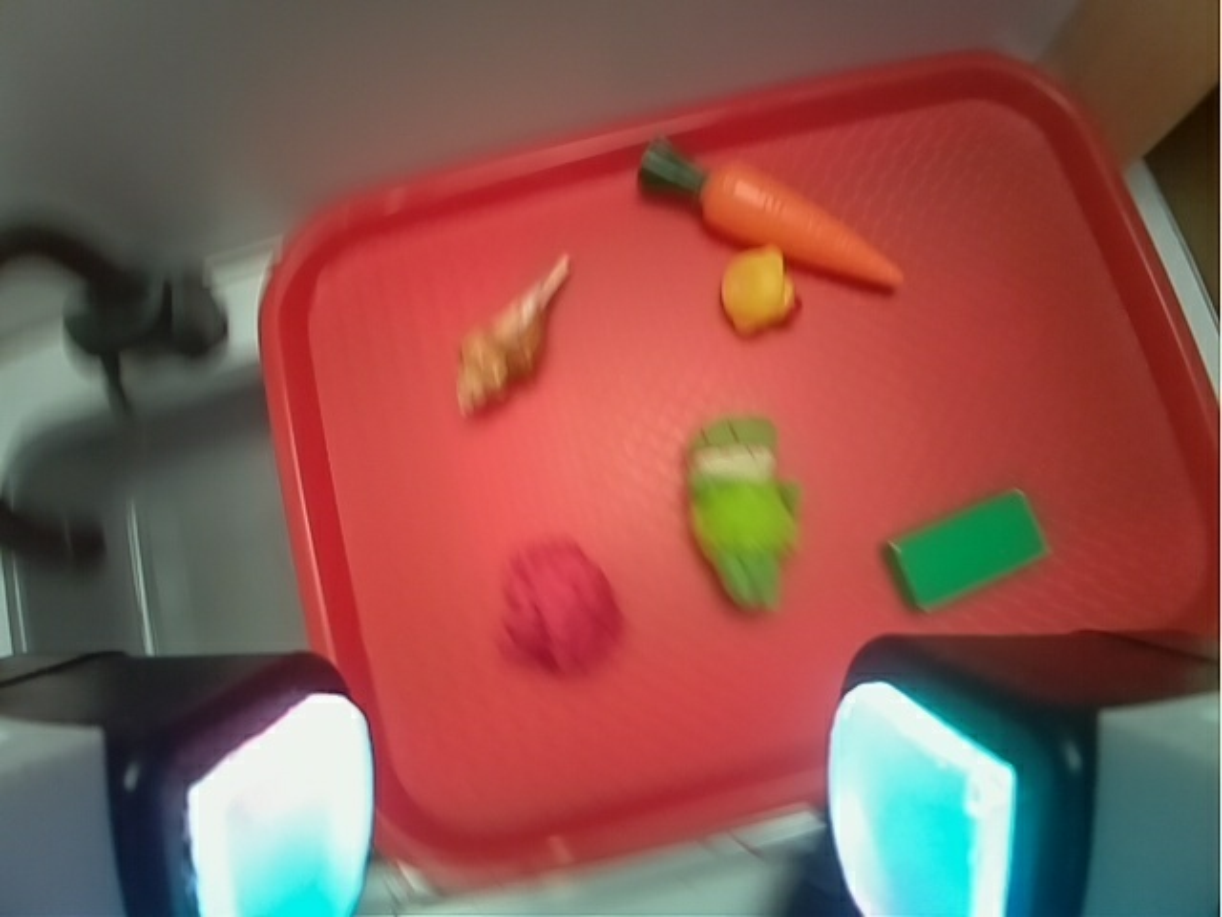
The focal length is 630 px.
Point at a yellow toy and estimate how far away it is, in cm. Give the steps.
Location: (758, 291)
Endpoints: (741, 252), (769, 327)
Size in the image = √((769 - 741)² + (327 - 252)²) = 80 px
Real size ≈ 3.5 cm
Distance = focal length · real size / size in the image = 630 · 3.5 / 80 = 27.6 cm
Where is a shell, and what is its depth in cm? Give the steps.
Location: (510, 344)
Endpoints: (499, 316), (537, 361)
Size in the image = √((537 - 499)² + (361 - 316)²) = 59 px
Real size ≈ 2.7 cm
Distance = focal length · real size / size in the image = 630 · 2.7 / 59 = 28.8 cm
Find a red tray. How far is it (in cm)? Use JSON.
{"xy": [1108, 344], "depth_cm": 27.9}
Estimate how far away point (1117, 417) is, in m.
0.27
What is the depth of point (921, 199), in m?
0.29
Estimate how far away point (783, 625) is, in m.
0.27
